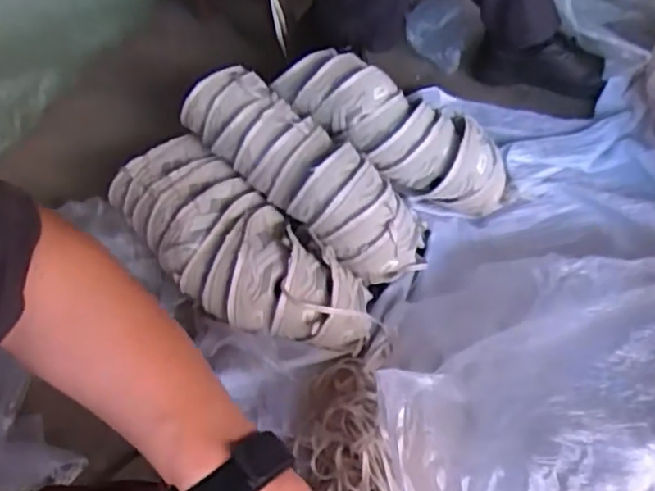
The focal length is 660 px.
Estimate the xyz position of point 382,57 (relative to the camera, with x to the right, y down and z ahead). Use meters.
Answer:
(0.090, -0.306, 1.069)

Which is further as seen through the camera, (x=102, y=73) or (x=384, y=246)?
(x=102, y=73)

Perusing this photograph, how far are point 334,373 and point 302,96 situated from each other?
16.24 inches

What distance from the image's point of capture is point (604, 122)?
108.1 cm

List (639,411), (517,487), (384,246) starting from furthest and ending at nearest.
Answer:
1. (384,246)
2. (639,411)
3. (517,487)

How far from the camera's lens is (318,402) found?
889mm

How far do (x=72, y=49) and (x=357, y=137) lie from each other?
51.4 centimetres

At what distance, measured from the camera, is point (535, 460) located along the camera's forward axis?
0.623m

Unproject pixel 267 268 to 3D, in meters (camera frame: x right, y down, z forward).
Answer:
(-0.080, 0.031, 0.885)

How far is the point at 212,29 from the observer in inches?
48.35

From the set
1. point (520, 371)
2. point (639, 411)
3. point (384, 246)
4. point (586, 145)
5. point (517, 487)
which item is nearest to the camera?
point (517, 487)

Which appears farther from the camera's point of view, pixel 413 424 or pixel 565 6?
pixel 565 6

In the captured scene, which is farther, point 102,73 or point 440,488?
point 102,73

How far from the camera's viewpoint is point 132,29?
3.919 feet

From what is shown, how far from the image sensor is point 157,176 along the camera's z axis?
97.0cm

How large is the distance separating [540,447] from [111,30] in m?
0.967

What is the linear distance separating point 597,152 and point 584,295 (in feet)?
1.149

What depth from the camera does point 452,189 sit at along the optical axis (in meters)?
0.967

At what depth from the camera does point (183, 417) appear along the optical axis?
345mm

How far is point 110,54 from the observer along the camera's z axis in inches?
45.03

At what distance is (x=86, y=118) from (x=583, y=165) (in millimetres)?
838

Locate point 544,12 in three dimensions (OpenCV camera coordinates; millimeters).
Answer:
(332, -356, 997)

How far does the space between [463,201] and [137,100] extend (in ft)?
1.989
